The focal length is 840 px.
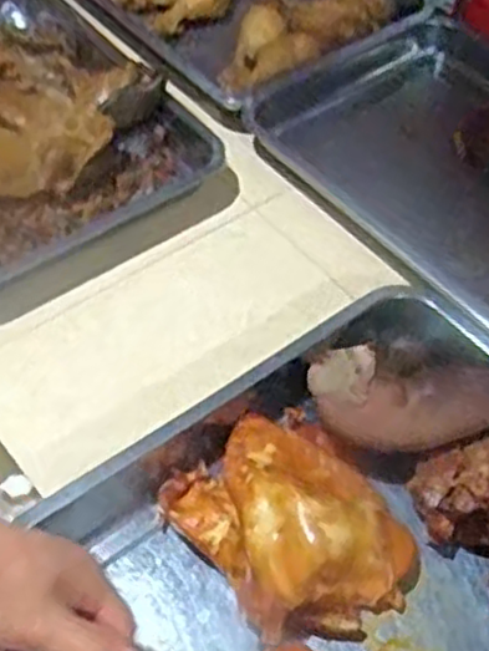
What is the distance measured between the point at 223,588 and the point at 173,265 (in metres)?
0.29

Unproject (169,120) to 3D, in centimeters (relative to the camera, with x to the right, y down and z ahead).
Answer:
(-6.9, -18.7, 80.3)

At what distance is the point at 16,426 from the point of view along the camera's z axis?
622mm

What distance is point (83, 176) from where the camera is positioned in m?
0.75

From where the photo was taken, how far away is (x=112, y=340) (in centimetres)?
67.1

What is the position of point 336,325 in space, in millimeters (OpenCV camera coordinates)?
(69, 1, 633)

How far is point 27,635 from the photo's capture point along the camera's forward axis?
38.1 cm

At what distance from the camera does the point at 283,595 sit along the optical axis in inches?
19.59

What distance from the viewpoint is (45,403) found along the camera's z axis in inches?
25.09

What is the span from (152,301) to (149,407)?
0.10 metres

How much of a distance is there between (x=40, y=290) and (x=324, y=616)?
35.7 cm

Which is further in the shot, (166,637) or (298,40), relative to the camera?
(298,40)

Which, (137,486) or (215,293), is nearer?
(137,486)

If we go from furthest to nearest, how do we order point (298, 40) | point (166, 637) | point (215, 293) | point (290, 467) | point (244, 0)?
point (244, 0) → point (298, 40) → point (215, 293) → point (290, 467) → point (166, 637)

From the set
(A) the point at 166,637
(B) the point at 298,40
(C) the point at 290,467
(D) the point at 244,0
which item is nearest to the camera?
(A) the point at 166,637

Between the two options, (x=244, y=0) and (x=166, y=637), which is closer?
(x=166, y=637)

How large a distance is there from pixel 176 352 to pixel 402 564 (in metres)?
0.25

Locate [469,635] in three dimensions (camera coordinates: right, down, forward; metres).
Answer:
(0.144, 0.198, 0.516)

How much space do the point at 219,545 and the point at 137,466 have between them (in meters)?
0.08

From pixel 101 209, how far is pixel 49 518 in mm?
313

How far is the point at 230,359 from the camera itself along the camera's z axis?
26.50 inches

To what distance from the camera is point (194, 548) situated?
539 mm

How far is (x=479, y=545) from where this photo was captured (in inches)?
21.14
